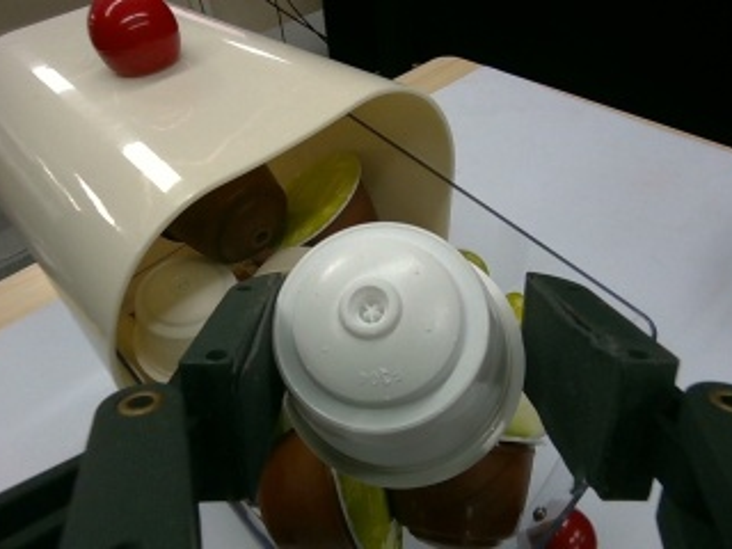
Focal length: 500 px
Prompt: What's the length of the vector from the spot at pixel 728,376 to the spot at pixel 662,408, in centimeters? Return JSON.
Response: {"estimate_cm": 28.5}

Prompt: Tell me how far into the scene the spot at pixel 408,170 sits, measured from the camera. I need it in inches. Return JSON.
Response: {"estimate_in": 7.5}

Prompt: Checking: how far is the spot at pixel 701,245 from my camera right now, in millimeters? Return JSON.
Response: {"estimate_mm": 365}

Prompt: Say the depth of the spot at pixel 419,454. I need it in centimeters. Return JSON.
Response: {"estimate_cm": 8.4}

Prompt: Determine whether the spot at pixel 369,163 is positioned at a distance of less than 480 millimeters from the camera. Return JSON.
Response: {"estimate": true}

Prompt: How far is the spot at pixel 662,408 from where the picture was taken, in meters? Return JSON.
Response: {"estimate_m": 0.070}

